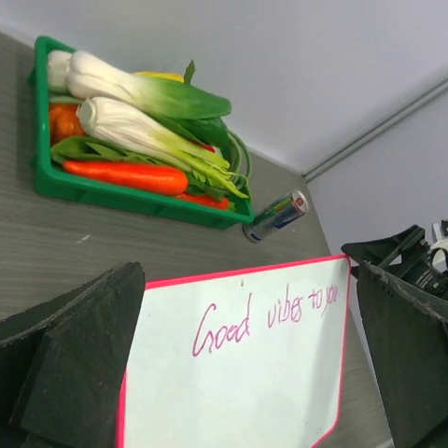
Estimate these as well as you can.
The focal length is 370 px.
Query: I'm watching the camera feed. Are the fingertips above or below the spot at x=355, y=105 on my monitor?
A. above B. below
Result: B
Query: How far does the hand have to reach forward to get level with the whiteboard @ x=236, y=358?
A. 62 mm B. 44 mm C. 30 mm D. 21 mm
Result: A
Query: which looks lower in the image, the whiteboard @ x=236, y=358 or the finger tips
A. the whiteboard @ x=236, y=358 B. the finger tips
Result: A
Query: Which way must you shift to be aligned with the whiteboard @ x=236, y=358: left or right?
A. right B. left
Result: B
